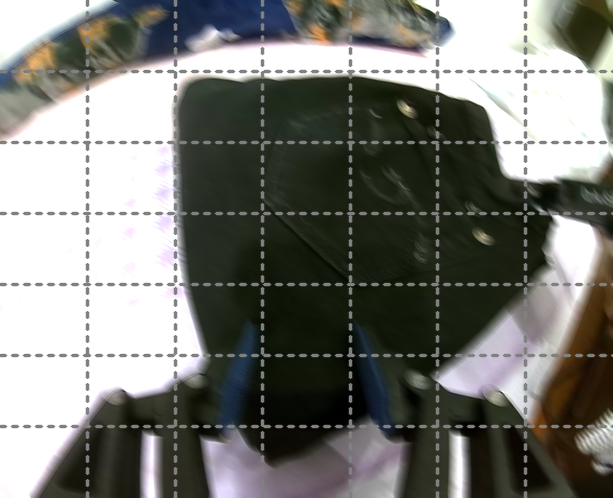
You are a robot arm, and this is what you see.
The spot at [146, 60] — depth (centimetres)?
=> 27.9
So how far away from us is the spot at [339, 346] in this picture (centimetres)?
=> 12.0
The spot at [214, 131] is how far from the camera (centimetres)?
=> 16.1
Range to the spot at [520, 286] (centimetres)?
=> 14.8
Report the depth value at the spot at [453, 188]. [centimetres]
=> 17.4
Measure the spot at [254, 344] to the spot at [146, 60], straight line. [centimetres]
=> 41.6
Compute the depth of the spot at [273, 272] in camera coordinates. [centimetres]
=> 13.1
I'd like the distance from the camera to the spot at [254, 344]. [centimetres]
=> 10.9
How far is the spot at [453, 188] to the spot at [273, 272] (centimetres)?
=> 14.0
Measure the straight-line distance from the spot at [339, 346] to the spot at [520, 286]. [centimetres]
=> 13.8
